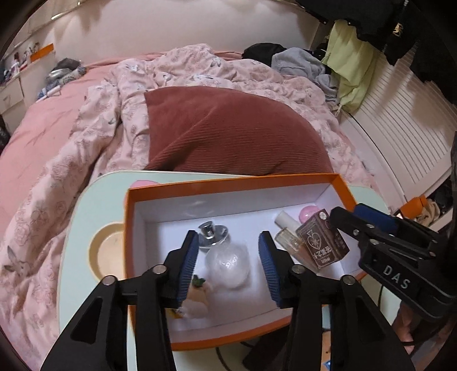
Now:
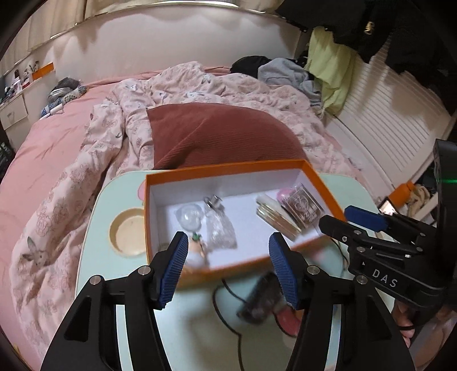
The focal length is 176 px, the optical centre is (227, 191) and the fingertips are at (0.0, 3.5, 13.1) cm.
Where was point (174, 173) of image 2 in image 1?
[164, 187]
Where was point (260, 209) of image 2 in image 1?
[279, 234]
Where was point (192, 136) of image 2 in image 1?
[197, 129]
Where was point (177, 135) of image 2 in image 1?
[178, 126]
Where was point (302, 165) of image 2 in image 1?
[333, 179]
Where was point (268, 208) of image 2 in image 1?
[289, 233]
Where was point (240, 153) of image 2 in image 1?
[256, 154]
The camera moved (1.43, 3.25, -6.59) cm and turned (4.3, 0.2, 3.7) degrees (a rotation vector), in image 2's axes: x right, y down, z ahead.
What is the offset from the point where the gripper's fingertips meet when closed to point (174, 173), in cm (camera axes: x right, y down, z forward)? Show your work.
Match in image 1: (164, 187)
Lens distortion: small
With the camera's turn undone = (164, 187) rotated by (-4.3, -0.2, -3.7) degrees = (163, 204)
Shift in y = 204 − 173 = 31 px
Pixels from centre = 204 − 191 = 13 px
Depth = (focal length × move down − pixels from centre × move ahead) ÷ shift = (176 × 3.25 − 13 × (-6.59)) ÷ 31 = (572 − (-85.67)) ÷ 31 = 657.67 ÷ 31 = 21.2 cm
Right of the camera ≈ -6.6 cm
Down from the camera ≈ -2.2 cm
From the fingertips = (right, down, depth) − fingertips = (-6.6, -2.2, 21.2) − (0.0, 3.5, 13.1) = (-6.6, -5.7, 8.1) cm
Between the fingers? no
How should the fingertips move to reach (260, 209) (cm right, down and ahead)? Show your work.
Match in image 1: (279, 234)
Lens distortion: small
With the camera's turn undone = (279, 234) rotated by (-4.3, -0.2, -3.7) degrees = (283, 245)
Shift in y = 245 − 209 = 36 px
Pixels from centre = 245 − 191 = 54 px
Depth = (focal length × move down − pixels from centre × move ahead) ÷ shift = (176 × 3.25 − 54 × (-6.59)) ÷ 36 = (572 − (-355.86)) ÷ 36 = 927.86 ÷ 36 = 25.8 cm
Right of the camera ≈ 4.9 cm
Down from the camera ≈ 2.8 cm
From the fingertips = (right, down, depth) − fingertips = (4.9, 2.8, 25.8) − (0.0, 3.5, 13.1) = (4.9, -0.7, 12.7) cm
Between the fingers? no
